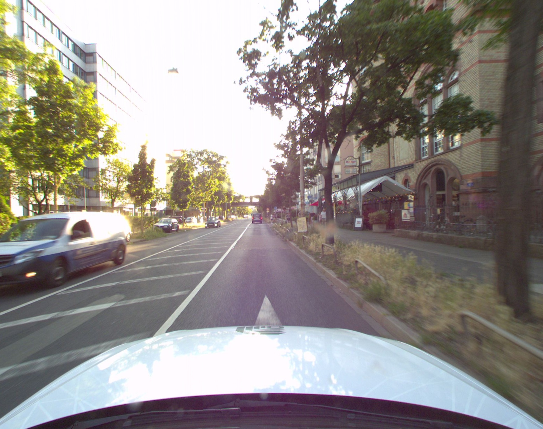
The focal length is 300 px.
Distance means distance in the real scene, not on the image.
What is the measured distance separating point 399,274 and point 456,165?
13.0 meters

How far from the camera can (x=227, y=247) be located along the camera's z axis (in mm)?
13956

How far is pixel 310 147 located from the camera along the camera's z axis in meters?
14.3

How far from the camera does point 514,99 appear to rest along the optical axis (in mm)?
3331

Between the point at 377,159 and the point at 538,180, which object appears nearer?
the point at 538,180

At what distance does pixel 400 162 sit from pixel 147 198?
19467 millimetres

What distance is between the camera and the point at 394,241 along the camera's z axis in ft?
41.6

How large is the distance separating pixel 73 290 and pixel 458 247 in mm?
10876

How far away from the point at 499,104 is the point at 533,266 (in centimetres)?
477

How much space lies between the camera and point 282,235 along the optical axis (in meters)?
20.2

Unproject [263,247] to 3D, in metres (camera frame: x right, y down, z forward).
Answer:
(-0.43, 1.57, 14.27)

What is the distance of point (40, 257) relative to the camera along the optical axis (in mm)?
6398

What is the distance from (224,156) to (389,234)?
41.5 metres

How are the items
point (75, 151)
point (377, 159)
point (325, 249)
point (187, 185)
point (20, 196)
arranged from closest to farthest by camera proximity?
point (325, 249), point (75, 151), point (377, 159), point (187, 185), point (20, 196)

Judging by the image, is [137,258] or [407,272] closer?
[407,272]

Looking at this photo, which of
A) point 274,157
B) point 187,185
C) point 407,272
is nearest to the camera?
point 407,272

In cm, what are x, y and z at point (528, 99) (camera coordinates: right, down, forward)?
(283, -125, 343)

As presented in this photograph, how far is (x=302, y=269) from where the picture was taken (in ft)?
27.3

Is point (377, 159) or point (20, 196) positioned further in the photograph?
point (20, 196)

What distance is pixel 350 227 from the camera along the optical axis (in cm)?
2177

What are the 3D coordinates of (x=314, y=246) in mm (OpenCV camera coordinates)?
(1683, 1281, 11983)

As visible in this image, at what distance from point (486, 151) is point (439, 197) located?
31.1 feet

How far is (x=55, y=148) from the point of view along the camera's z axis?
498 inches
